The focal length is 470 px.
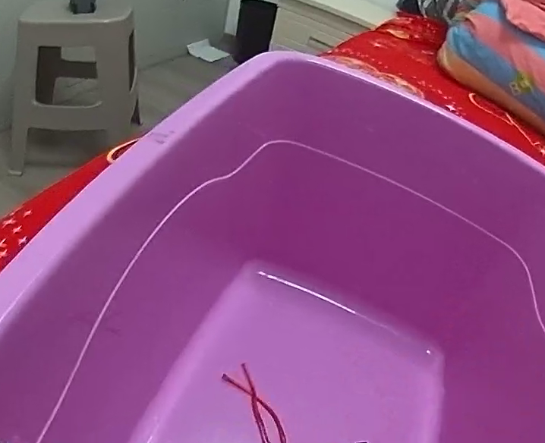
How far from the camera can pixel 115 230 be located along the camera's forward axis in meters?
0.164

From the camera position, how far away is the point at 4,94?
1.301 meters

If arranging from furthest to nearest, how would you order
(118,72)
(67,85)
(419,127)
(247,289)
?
(67,85) → (118,72) → (247,289) → (419,127)

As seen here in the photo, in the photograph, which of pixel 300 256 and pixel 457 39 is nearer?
pixel 300 256

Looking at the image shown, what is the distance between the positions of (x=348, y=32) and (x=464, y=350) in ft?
5.037

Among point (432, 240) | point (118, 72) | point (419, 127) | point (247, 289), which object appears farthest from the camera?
point (118, 72)

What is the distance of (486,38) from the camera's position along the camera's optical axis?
0.973 meters

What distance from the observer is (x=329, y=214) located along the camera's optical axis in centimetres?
36.8

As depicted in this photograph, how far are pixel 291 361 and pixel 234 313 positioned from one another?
0.195ft

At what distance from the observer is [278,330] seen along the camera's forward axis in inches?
14.22

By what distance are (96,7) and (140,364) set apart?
1.172 metres

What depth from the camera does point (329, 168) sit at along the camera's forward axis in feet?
1.150

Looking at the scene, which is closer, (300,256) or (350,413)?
(350,413)

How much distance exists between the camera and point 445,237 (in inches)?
13.54

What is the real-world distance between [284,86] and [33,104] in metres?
1.079

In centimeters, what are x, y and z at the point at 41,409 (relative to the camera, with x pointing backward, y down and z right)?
(-13.8, 6.4, -8.0)

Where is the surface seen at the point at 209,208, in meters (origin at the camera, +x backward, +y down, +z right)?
(-0.270, -0.007, -0.036)

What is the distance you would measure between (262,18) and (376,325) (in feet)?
6.051

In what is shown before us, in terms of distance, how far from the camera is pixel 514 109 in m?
1.041

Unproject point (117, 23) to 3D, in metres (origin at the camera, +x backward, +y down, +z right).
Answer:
(-1.052, -0.513, -0.356)

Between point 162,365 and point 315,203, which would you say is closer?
point 162,365

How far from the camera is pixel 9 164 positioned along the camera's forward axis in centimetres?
122.7

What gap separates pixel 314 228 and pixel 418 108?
0.427 ft
